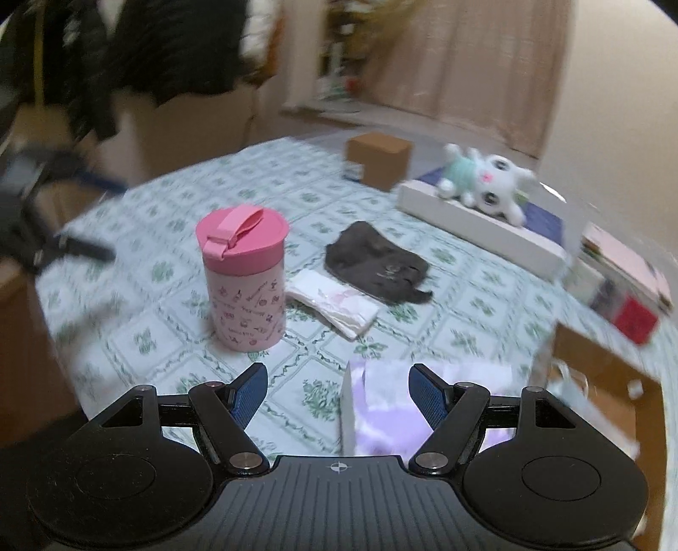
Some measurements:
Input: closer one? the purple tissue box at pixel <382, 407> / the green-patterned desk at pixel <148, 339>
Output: The purple tissue box, it seems.
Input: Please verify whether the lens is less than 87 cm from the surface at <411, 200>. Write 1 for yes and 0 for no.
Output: 1
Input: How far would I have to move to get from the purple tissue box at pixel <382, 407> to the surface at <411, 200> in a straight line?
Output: Around 48.3 cm.
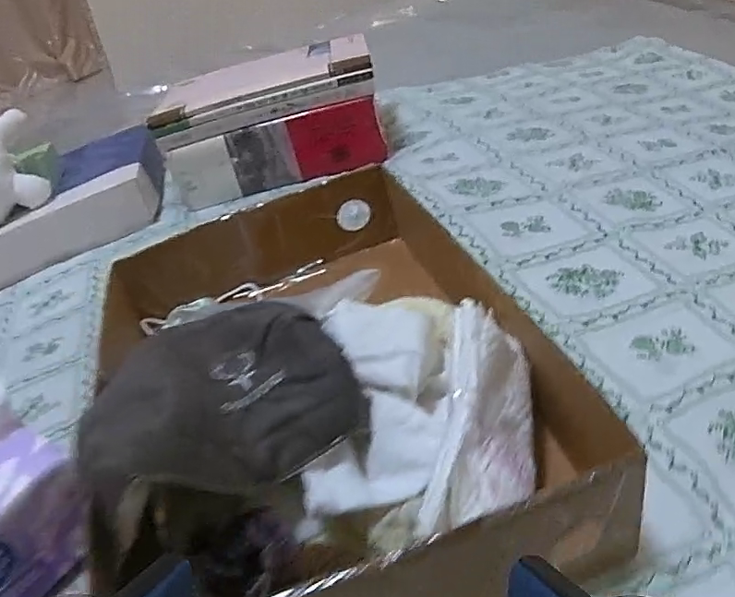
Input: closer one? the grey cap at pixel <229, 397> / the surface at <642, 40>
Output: The grey cap at pixel <229, 397>, it seems.
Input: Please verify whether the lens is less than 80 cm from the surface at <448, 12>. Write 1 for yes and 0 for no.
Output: 0
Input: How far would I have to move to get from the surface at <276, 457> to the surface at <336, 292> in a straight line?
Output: Around 12.8 cm.
